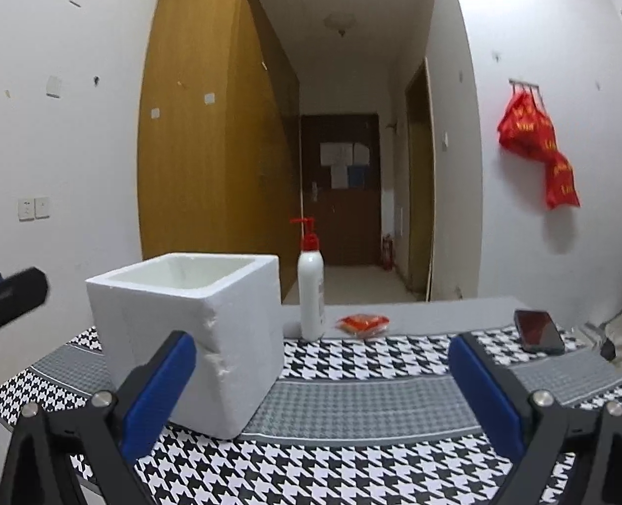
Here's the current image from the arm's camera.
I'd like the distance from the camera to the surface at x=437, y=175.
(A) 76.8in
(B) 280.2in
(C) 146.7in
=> (A) 76.8in
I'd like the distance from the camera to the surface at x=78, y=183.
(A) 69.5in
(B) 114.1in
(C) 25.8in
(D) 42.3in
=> (D) 42.3in
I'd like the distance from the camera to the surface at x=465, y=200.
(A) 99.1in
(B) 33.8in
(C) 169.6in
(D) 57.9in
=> (D) 57.9in
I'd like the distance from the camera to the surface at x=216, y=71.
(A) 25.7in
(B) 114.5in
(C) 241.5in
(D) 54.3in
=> (D) 54.3in
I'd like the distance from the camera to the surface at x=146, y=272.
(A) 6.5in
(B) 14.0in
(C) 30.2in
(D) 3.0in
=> (B) 14.0in
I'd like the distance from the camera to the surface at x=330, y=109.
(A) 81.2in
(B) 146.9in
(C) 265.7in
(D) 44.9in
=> (B) 146.9in
